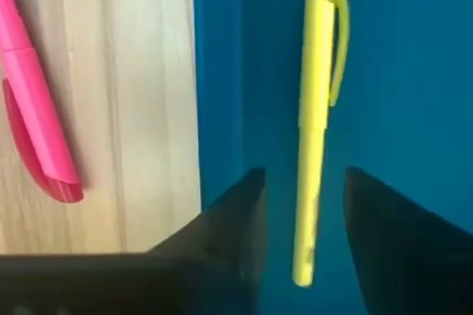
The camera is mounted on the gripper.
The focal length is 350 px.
Would shifting the gripper slightly leftward, as seen by the camera, bring it nearer to the pink marker at <25, 88>?
yes
Measuring horizontal pixel position from the image's left edge, is the pink marker at <25, 88> farther from that edge than the yellow marker at <314, 120>?
no
